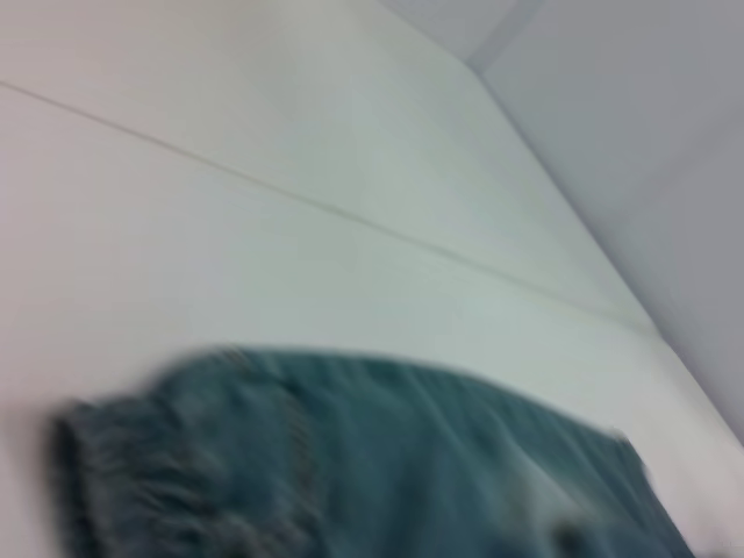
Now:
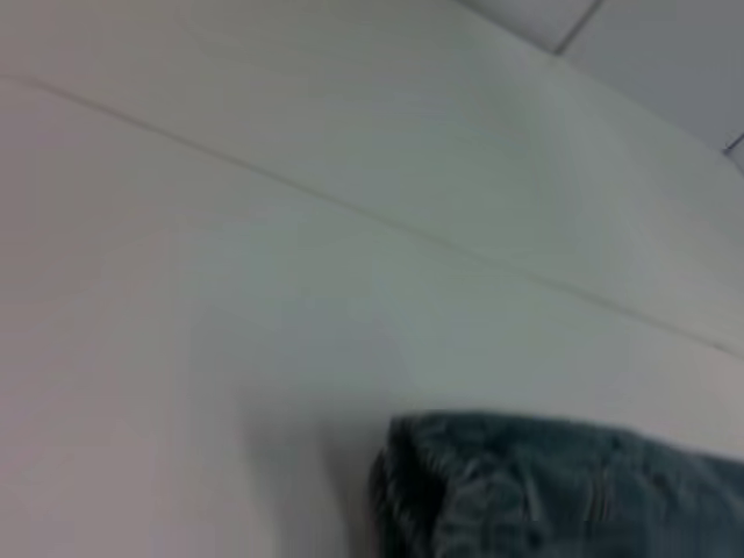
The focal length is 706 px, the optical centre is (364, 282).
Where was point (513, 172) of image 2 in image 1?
[255, 86]
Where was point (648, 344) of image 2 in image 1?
[379, 258]
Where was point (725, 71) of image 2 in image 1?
out of view
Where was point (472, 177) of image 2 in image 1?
[206, 87]
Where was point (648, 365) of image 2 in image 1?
[376, 277]
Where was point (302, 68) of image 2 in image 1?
out of view
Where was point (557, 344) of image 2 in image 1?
[283, 259]
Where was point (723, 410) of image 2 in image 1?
[445, 316]
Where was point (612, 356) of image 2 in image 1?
[340, 269]
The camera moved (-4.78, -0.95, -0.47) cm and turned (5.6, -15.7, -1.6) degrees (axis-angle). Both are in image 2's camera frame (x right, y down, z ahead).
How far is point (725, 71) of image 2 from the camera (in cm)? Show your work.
In image 1: out of view, so can't triangulate
Depth: about 102.5 cm
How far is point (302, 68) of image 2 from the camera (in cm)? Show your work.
In image 1: out of view, so can't triangulate
Depth: about 50.3 cm
